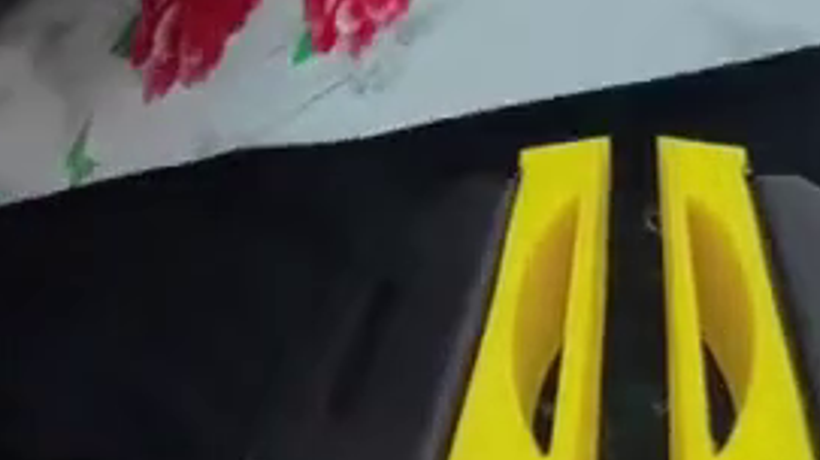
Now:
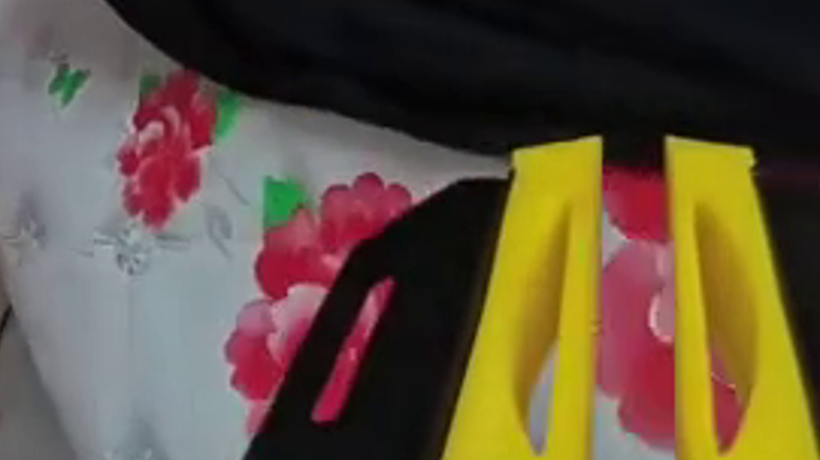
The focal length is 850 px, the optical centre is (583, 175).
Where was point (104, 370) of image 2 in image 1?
out of view
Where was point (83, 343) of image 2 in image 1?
out of view
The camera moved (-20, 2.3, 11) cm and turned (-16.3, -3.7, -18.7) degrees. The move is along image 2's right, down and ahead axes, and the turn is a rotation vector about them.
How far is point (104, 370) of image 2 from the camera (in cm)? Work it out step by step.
In image 1: out of view, so can't triangulate
Estimated depth ≈ 43.0 cm
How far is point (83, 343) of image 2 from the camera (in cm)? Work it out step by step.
In image 1: out of view, so can't triangulate
Estimated depth ≈ 44.5 cm
